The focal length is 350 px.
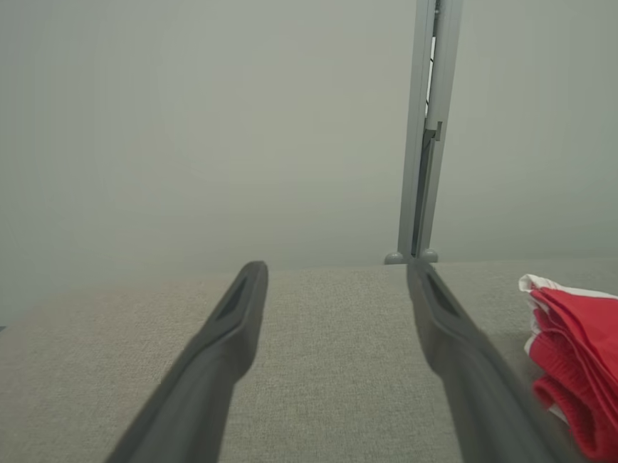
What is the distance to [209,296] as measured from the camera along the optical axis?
1.285 ft

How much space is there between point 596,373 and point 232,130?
0.61 meters

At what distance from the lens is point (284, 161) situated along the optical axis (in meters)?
0.66

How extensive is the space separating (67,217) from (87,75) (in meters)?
0.28

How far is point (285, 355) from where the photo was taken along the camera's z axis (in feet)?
0.93

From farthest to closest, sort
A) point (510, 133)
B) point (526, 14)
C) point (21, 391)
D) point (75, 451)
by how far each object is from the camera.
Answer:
point (510, 133) > point (526, 14) > point (21, 391) > point (75, 451)

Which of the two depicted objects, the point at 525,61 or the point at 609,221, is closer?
the point at 525,61

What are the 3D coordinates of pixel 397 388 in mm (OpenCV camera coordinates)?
(63, 113, 241)

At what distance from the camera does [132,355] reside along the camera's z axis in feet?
0.99

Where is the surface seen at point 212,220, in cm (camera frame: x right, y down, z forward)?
(-19.0, -2.1, 71.9)

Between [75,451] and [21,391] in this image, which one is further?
[21,391]

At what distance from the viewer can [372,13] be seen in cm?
55.9

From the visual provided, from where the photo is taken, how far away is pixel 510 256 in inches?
28.60

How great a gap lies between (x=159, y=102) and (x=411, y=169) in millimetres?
466

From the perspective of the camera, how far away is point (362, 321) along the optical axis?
318 millimetres

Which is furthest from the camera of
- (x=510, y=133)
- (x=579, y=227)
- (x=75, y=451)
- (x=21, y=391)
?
(x=579, y=227)

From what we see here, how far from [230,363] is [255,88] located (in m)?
0.61

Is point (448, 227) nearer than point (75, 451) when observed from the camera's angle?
No

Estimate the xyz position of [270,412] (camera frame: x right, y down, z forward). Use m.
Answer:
(-0.026, 0.122, 0.233)

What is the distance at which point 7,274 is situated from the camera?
794 mm

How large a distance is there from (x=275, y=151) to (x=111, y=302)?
0.38m

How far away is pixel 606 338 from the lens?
0.20m

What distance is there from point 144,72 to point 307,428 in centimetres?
61.8
